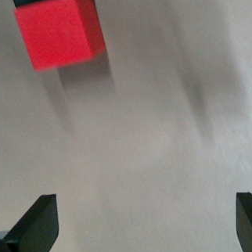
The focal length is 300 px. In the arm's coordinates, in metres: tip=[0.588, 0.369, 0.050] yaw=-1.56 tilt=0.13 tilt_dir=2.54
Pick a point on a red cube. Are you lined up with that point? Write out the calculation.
Red cube: pixel (59, 32)
Where the gripper would land: (155, 159)
Gap right in the picture ≈ -0.045 m
Gap up in the picture ≈ 0.088 m
Picture right, in the arm's axes = (cos(yaw), sin(yaw)) = (cos(-1.56), sin(-1.56)) = (0.011, -1.000)
Picture up, in the arm's axes = (-sin(yaw), cos(yaw)) = (1.000, 0.011)
Move = gap right * picture right + gap up * picture up = -0.045 * (0.011, -1.000) + 0.088 * (1.000, 0.011) = (0.088, 0.046) m
New position = tip + move = (0.588, 0.369) + (0.088, 0.046) = (0.676, 0.415) m
Length of the move = sqrt(0.088^2 + 0.046^2) = 0.099 m
Lined up (within 0.02 m)? 0.099 >= 0.02, so no
